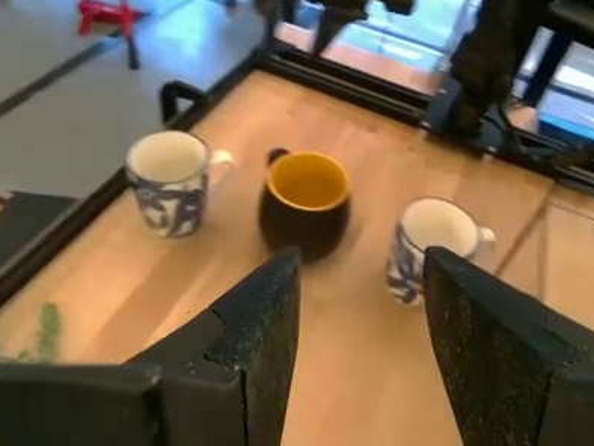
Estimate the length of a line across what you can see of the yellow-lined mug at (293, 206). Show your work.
True span ~ 9.5 cm
Edge pixels: (260, 203), (348, 211)
Span in the image = sqrt((348 - 260)**2 + (211 - 203)**2) = 88 px
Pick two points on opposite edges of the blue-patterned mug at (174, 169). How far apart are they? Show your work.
True span ~ 10.7 cm
Edge pixels: (146, 220), (193, 136)
Span in the image = sqrt((193 - 146)**2 + (220 - 136)**2) = 96 px
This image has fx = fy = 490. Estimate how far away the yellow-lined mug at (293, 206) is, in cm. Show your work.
Depth = focal length * true span / span in the image = 490 * 9.5 / 88 = 52.9 cm
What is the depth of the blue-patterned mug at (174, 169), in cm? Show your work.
Depth = focal length * true span / span in the image = 490 * 10.7 / 96 = 54.6 cm
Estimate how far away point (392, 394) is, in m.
0.487
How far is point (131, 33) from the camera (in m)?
2.346
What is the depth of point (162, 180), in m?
0.523
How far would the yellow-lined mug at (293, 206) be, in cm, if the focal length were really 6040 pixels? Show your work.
Depth = focal length * true span / span in the image = 6040 * 9.5 / 88 = 652.0 cm
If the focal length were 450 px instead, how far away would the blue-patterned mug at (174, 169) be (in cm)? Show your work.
Depth = focal length * true span / span in the image = 450 * 10.7 / 96 = 50.2 cm
